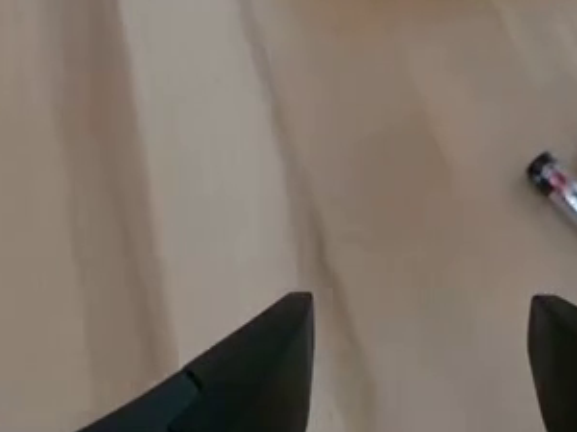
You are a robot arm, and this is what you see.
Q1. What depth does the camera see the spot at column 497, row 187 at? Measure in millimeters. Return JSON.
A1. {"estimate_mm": 191}

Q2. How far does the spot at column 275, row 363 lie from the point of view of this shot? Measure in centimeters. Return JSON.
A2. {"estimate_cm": 7.7}

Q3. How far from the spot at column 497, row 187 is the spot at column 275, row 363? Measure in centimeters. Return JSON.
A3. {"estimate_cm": 13.5}

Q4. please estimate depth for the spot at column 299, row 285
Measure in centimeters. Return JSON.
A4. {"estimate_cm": 17.4}

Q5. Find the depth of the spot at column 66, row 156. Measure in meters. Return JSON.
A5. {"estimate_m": 0.197}

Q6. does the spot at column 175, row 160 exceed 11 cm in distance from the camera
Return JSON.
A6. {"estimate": true}

